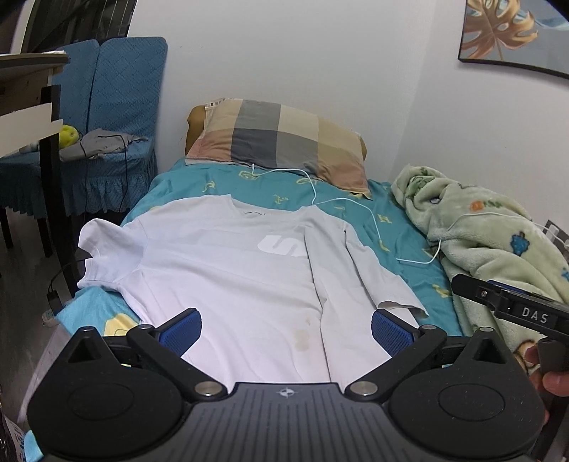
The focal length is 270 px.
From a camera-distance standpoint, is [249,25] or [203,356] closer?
[203,356]

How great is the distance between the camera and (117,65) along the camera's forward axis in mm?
808

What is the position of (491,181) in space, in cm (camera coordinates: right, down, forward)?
(78.6, -25.3, 77.0)

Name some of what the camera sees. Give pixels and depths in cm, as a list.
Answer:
- bed [402,227]: 77.7 cm
- white shirt [228,270]: 38.8 cm

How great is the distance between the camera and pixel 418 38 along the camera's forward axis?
99.3cm

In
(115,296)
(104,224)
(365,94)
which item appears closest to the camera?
(115,296)

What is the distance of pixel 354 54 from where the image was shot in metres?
1.046

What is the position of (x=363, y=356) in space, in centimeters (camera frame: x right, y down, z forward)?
(9.1, 13.0, 28.7)

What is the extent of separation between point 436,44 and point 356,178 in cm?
98.5

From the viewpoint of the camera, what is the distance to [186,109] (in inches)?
42.46

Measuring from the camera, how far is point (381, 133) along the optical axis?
129.1 centimetres

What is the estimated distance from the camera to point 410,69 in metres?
1.102

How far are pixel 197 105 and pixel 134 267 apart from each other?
1.034 metres

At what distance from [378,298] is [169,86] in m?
1.258

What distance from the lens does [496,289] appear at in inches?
6.42

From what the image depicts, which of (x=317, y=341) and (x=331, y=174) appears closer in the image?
(x=317, y=341)

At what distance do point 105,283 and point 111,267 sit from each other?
1.79 inches

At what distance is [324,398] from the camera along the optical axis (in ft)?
0.183
